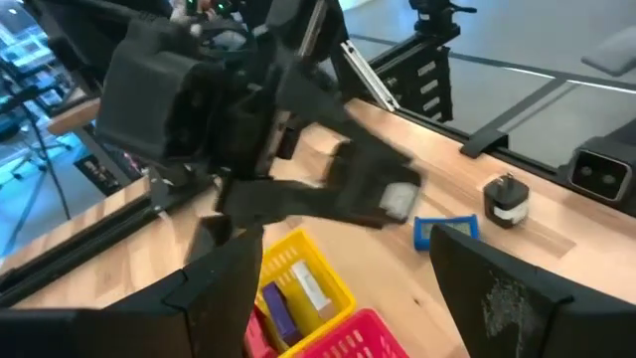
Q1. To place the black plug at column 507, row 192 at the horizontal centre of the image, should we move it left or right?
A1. Left.

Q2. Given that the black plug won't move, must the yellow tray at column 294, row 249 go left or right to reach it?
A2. Right.

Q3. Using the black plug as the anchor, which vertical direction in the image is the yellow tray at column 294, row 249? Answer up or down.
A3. Down.

